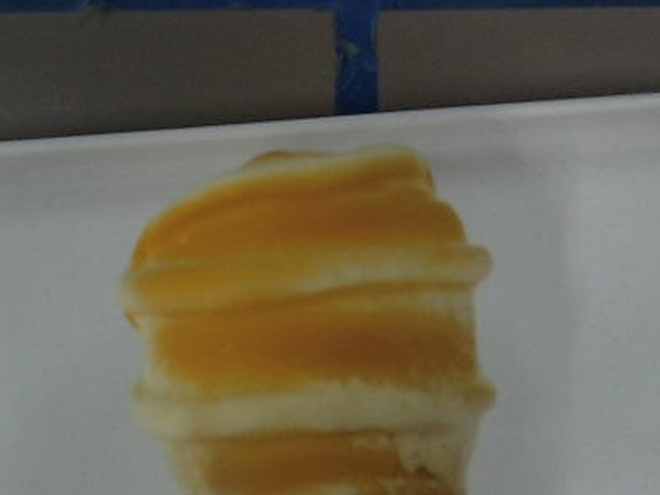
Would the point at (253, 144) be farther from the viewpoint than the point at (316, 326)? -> yep
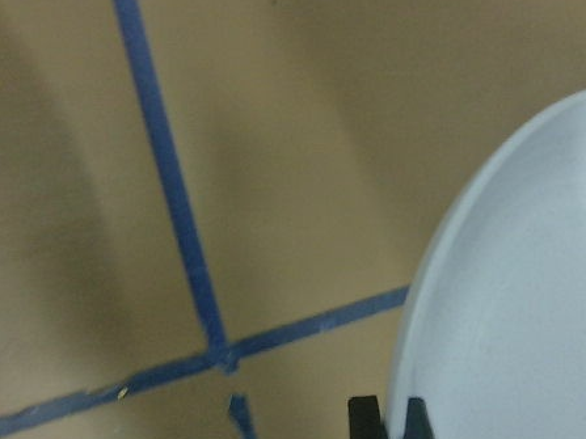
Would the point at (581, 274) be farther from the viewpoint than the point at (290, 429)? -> nope
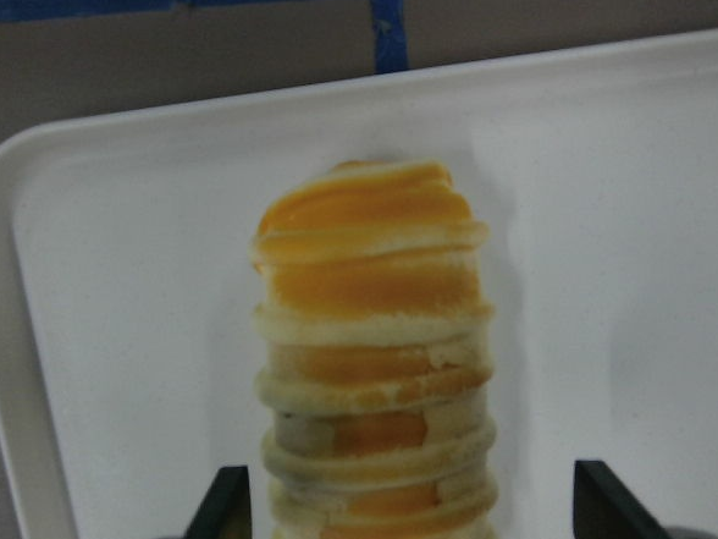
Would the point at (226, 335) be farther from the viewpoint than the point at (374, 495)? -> yep
